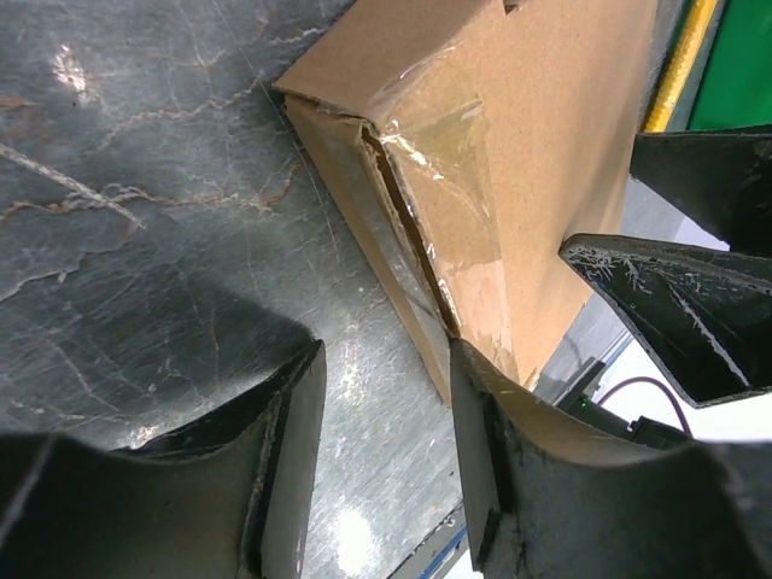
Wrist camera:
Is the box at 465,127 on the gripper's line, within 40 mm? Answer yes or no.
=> no
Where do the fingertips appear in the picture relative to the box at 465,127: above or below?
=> In the picture, the fingertips are below the box at 465,127.
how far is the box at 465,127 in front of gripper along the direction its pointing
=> For the fingertips to be even with the box at 465,127, the arm must advance 8 mm.
